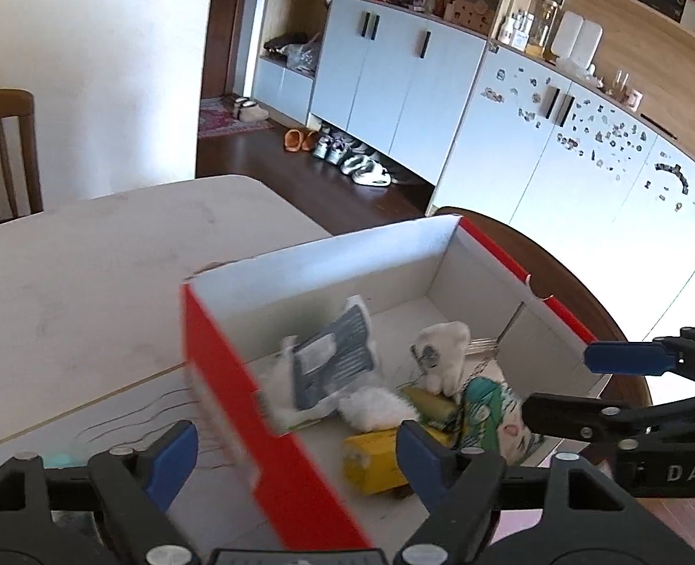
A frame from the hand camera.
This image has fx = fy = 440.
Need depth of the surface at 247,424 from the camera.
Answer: Roughly 232 mm from the viewpoint.
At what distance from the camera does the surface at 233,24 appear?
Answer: 2607 mm, roughly.
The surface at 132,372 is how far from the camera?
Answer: It's about 313 mm away.
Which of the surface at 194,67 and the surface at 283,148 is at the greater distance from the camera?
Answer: It would be the surface at 283,148.
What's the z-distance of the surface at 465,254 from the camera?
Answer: Approximately 419 mm.
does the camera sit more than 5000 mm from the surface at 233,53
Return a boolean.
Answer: false
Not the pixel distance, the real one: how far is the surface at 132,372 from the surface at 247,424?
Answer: Estimated: 142 mm.
